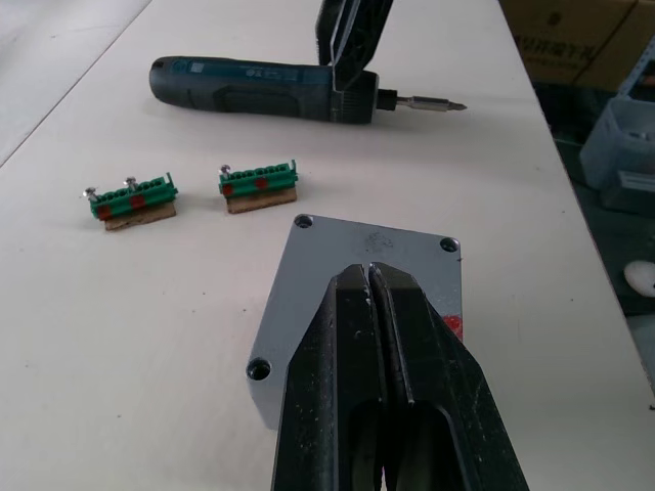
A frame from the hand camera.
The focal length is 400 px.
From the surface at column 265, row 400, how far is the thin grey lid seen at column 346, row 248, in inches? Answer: approx. 2.6 inches
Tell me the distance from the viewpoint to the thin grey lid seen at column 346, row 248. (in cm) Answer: approx. 16.7 centimetres
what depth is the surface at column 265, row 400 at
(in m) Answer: approx. 0.140 metres
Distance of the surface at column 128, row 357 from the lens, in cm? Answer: approx. 19.2 centimetres
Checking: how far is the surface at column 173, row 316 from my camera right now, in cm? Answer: approx. 20.6 centimetres
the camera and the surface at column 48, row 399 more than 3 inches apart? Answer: yes
